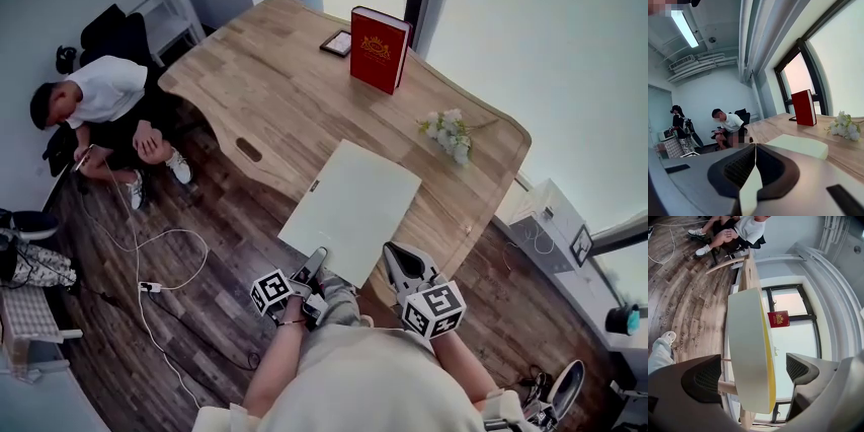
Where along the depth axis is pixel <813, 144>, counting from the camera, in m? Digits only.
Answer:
0.22
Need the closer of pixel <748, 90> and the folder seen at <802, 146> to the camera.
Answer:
folder seen at <802, 146>
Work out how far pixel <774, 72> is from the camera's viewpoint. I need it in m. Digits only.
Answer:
1.70
